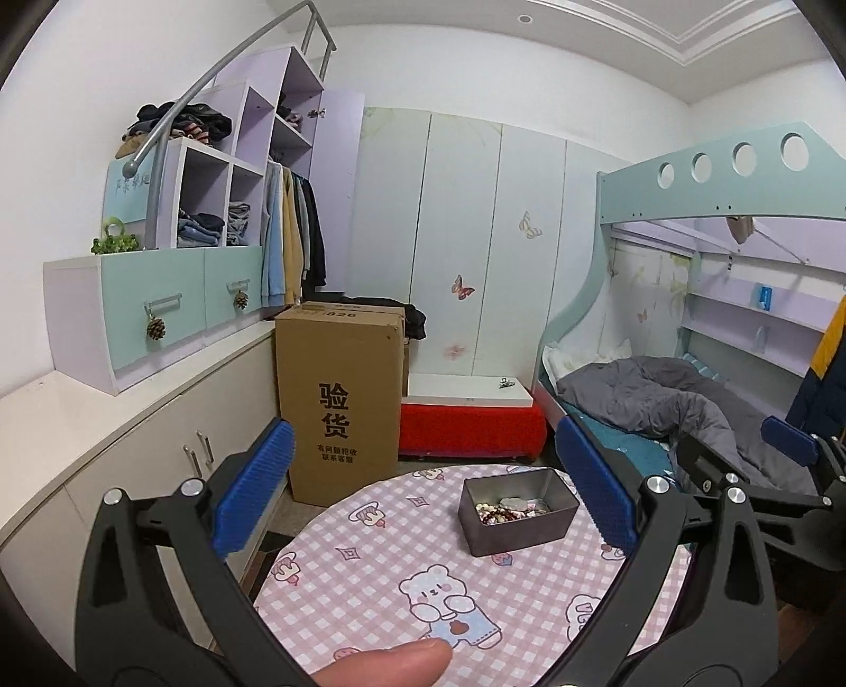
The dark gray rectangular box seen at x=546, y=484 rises 65 millimetres from the table.
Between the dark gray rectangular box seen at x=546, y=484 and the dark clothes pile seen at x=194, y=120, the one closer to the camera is the dark gray rectangular box.
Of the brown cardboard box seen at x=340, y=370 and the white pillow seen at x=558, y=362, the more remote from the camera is the white pillow.
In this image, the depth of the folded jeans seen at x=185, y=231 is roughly 640 millimetres.
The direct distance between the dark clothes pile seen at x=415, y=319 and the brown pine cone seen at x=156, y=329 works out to 1095 millimetres.
